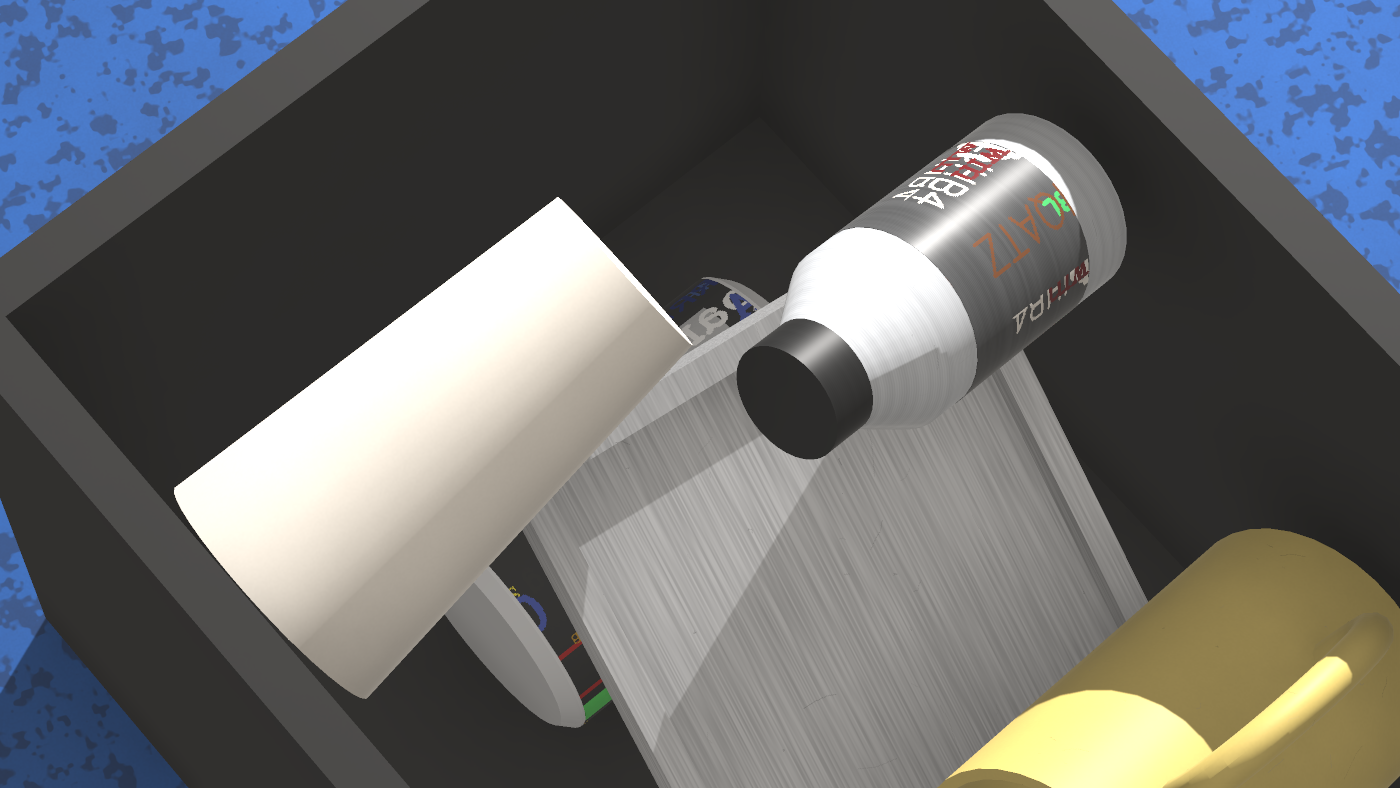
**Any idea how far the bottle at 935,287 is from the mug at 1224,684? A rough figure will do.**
12 cm.

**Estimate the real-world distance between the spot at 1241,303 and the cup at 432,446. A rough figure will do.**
21 cm.

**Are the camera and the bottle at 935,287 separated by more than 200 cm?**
No.

